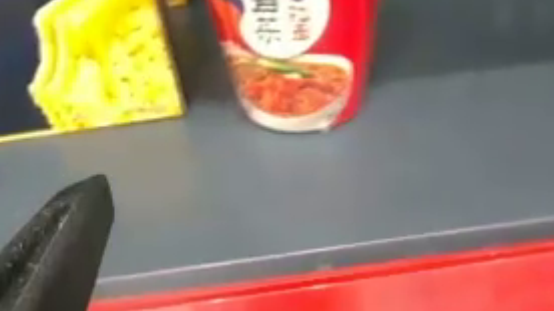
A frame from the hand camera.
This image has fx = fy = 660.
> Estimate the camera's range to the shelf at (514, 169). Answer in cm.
roughly 28.7cm
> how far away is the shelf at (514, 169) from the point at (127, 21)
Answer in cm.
roughly 19.3cm
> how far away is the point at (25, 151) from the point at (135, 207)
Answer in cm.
roughly 8.8cm
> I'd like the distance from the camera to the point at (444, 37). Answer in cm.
roughly 39.8cm
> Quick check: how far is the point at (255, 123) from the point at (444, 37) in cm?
roughly 13.1cm
